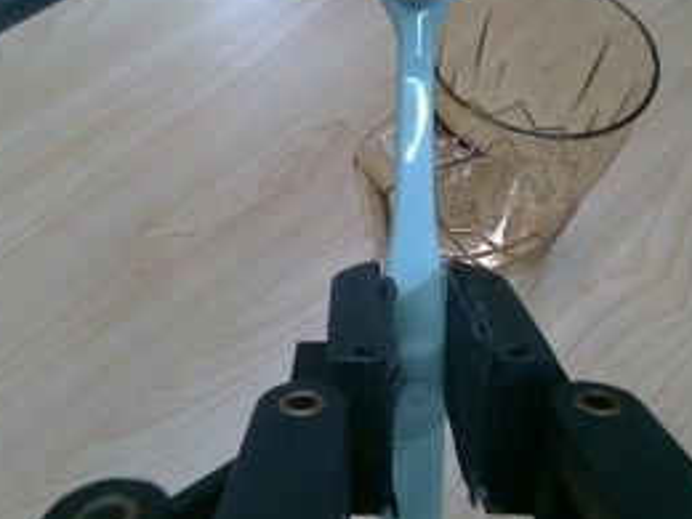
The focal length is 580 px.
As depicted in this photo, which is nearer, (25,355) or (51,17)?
(25,355)

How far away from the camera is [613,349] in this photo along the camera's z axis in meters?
0.246

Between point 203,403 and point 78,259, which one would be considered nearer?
point 203,403

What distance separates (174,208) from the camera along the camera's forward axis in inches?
11.08

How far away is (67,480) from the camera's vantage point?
0.221m

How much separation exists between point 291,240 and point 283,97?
0.298 feet

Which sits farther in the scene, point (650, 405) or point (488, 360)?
point (650, 405)

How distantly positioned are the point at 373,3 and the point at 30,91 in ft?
0.661

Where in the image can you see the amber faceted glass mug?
(515, 121)

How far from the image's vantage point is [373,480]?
0.263ft

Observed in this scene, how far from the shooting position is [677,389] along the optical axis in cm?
23.8

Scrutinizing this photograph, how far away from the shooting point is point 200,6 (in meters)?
0.351

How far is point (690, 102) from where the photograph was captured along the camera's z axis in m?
0.316

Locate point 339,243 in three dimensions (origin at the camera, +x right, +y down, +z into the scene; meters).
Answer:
(-0.003, -0.007, 0.272)

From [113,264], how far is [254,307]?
2.74 inches

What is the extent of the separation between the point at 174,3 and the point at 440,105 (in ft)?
0.778

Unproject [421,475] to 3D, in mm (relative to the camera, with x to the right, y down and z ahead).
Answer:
(14, 39, 103)

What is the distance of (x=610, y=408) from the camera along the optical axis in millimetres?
71
